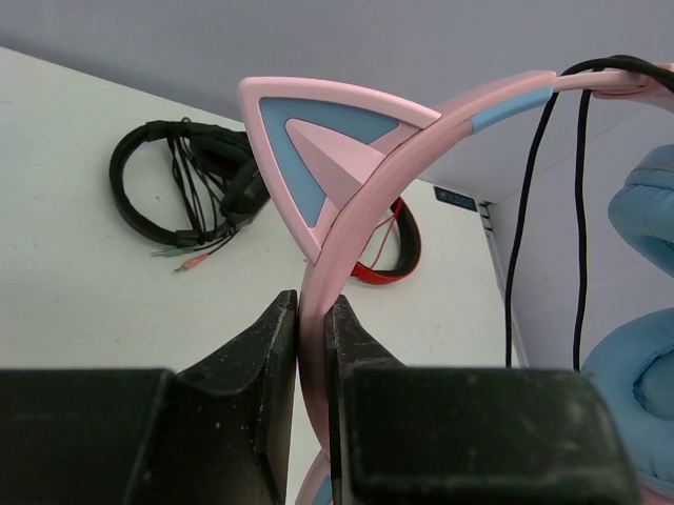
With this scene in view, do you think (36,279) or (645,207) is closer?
(645,207)

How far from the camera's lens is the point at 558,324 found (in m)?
0.72

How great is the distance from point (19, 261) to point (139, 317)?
12.7cm

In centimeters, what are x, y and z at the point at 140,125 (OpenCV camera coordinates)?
(-22.7, -15.8, 49.4)

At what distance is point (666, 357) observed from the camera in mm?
165

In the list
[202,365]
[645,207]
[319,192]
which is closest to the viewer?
[202,365]

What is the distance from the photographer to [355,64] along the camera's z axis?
0.56 metres

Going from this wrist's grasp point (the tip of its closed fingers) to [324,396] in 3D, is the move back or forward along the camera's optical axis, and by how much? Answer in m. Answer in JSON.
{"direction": "back", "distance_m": 0.018}

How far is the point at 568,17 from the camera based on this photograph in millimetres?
511

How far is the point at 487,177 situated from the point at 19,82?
2.450ft

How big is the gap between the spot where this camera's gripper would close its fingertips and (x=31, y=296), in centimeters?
38.5

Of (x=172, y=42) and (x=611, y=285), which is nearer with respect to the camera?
(x=172, y=42)

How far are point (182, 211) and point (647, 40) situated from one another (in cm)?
65.0

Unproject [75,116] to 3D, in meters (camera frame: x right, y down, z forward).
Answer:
(-0.314, -0.174, 0.506)

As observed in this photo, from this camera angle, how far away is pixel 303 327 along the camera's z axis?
0.13 meters

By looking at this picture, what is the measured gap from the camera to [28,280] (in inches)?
16.07

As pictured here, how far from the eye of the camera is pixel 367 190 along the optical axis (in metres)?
0.11

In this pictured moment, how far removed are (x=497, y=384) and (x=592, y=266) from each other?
0.77m

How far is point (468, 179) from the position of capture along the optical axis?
31.45 inches

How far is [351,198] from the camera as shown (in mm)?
114

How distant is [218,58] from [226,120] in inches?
3.81

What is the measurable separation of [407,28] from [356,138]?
1.597 ft

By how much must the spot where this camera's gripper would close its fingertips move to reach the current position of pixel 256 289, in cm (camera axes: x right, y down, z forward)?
(-8.6, 2.5, 37.3)

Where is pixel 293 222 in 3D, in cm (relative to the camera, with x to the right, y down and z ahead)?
(-1.0, -1.0, 11.7)

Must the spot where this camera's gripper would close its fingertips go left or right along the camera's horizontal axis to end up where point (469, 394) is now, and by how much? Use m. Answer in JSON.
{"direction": "right", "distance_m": 0.017}

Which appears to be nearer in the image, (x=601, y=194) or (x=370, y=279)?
(x=370, y=279)

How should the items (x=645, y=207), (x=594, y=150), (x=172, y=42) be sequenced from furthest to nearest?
1. (x=594, y=150)
2. (x=172, y=42)
3. (x=645, y=207)
